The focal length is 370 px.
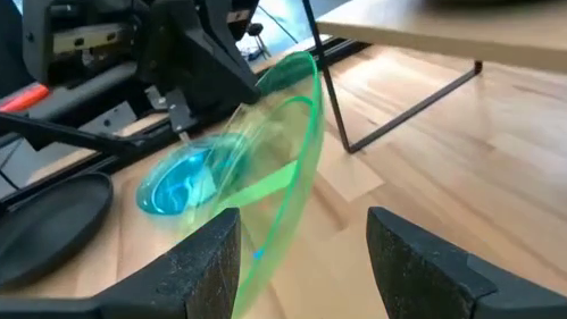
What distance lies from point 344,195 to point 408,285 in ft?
0.879

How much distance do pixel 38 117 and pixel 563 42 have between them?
88.9 centimetres

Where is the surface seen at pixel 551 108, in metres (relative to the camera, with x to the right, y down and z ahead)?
(0.254, -0.048, 0.353)

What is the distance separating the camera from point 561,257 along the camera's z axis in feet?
0.772

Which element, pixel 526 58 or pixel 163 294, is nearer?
pixel 163 294

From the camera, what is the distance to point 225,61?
0.230 meters

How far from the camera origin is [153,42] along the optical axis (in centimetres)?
22.4

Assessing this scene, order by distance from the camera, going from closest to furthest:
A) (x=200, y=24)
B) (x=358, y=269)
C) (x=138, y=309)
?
(x=138, y=309) < (x=200, y=24) < (x=358, y=269)

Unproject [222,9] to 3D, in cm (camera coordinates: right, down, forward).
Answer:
(-4.2, -10.3, 25.1)

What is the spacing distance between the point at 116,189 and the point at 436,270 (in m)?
0.514

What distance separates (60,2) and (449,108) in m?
0.372

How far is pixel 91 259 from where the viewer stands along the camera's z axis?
39.6cm

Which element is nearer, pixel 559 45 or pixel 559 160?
pixel 559 45

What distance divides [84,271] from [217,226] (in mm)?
367

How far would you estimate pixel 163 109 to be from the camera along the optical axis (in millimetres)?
680

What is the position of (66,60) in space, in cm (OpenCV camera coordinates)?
(-12.0, -5.4, 19.8)

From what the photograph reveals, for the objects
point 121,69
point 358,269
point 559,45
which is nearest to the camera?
point 559,45

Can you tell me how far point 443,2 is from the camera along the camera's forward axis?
0.242 m

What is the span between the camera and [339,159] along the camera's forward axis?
1.300ft

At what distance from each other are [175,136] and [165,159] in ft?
0.203

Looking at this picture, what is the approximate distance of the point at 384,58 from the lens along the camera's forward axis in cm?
56.5

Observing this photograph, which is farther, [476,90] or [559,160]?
[476,90]

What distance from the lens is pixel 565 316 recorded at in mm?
45
